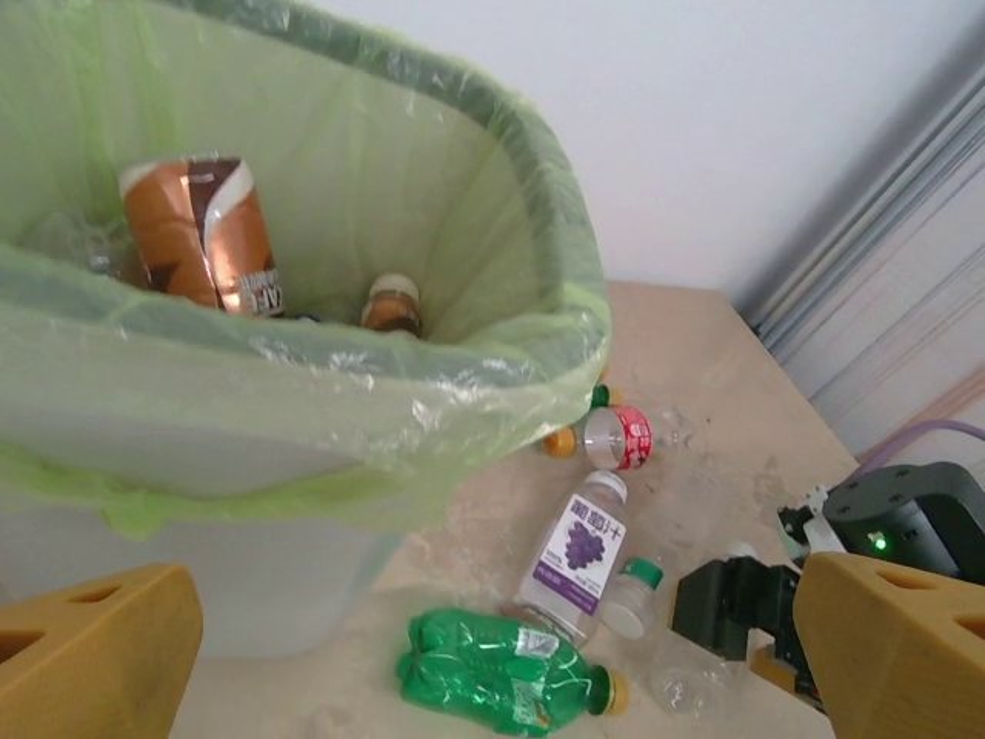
Provide the 3D position vector of the green bottle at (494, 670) in the camera's frame, axes x right, y down, z forward, in millimeters.
(5, 194, 380)

